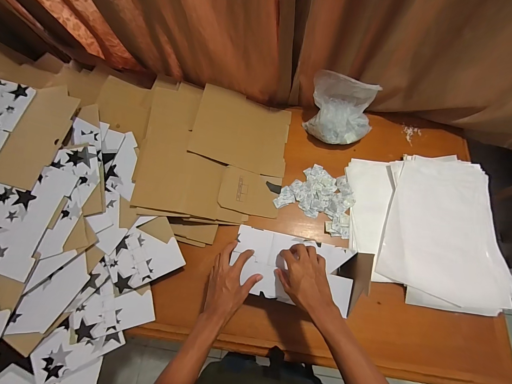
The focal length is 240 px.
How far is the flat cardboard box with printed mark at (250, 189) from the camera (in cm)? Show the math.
Opposite edges: (218, 193), (277, 210)
Real size ≈ 18.8 cm
Size in the image = sqrt((277 - 218)^2 + (210 - 193)^2) = 61 px
Depth = focal length * real size / size in the image = 240 * 18.8 / 61 = 74.0 cm
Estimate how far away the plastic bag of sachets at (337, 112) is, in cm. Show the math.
Opposite edges: (347, 76), (329, 144)
Real size ≈ 22.0 cm
Size in the image = sqrt((347 - 329)^2 + (144 - 76)^2) = 70 px
Depth = focal length * real size / size in the image = 240 * 22.0 / 70 = 75.4 cm
